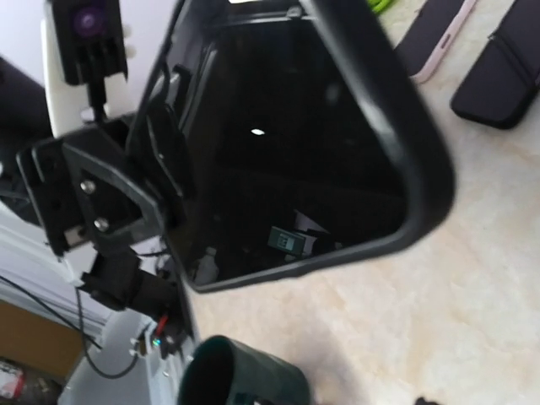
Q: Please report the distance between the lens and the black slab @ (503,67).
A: 330 millimeters
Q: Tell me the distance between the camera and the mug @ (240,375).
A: 305 millimeters
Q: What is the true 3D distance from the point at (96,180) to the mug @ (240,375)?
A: 183 millimeters
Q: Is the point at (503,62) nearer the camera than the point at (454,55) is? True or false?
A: true
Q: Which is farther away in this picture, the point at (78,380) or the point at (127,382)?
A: the point at (78,380)
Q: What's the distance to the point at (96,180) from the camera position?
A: 206 millimeters
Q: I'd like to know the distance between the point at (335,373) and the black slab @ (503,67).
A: 296 millimeters
